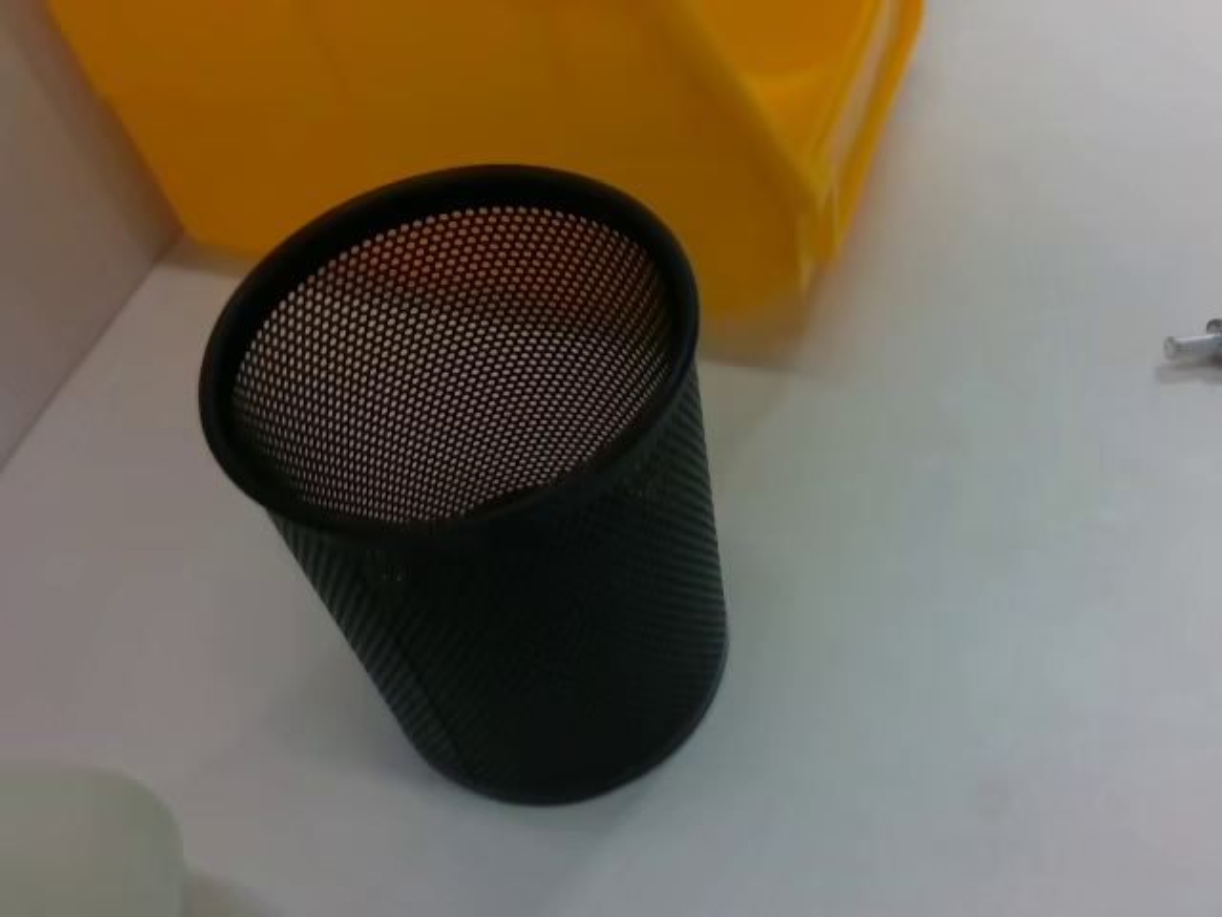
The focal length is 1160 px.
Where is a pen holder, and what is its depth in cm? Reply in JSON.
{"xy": [497, 554], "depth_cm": 17.4}
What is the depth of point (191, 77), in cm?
30.9
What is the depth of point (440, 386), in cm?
25.0
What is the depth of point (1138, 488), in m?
0.27
